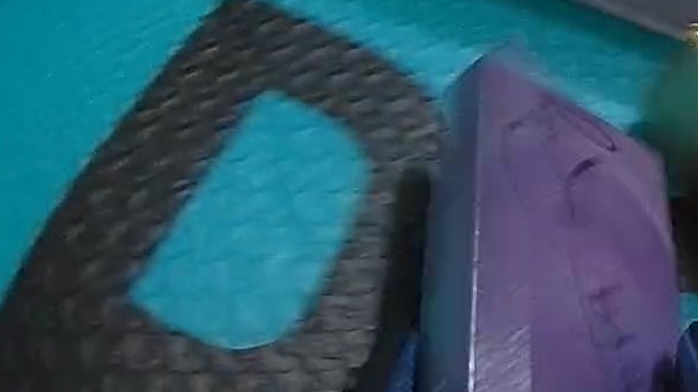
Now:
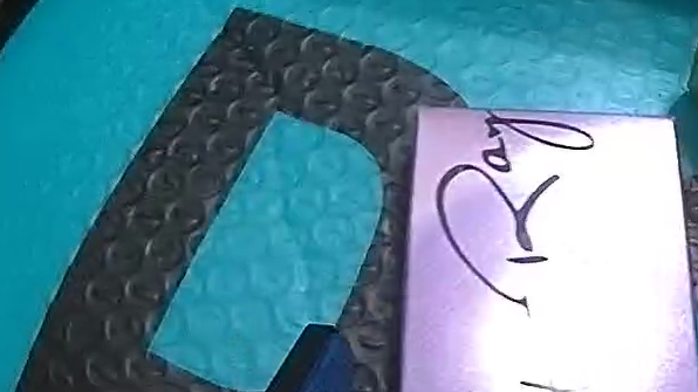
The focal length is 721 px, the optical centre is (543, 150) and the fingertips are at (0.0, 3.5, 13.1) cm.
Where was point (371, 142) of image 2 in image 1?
[355, 129]
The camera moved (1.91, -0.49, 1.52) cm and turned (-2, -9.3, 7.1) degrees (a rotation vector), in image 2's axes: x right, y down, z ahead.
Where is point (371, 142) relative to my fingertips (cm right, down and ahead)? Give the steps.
Match in image 1: (355, 129)
Lens distortion: small
With the camera's turn undone = (355, 129) rotated by (2, 9.3, -7.1) degrees = (473, 120)
Shift in x = 473 - 371 = 102 px
Pixels from centre = 473 - 543 = -70 px
Depth = (focal length * move right - pixels from centre * move ahead) / shift = (721 * 1.91 - (-70) * 1.52) / 102 = (1377.11 - (-106.4)) / 102 = 1483.51 / 102 = 14.5 cm
Right of the camera = (x - centre x) * depth / focal length = (371 - 543) * 14.5 / 721 = -3.5 cm
Down from the camera = (y - centre y) * depth / focal length = (142 - 150) * 14.5 / 721 = -0.2 cm
From the fingertips = (right, down, depth) - fingertips = (-3.5, -0.2, 14.5) - (0.0, 3.5, 13.1) = (-3.5, -3.7, 1.4) cm
Would the fingertips close on that exact spot? no
